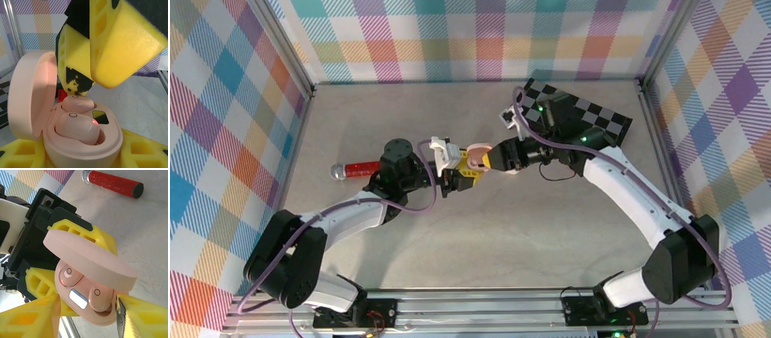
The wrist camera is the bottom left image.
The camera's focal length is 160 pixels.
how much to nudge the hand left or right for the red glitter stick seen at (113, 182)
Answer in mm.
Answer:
right 71 mm
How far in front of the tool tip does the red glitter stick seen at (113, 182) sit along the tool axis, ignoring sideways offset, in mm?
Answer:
376 mm
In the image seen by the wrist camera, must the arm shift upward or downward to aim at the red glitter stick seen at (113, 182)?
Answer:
up
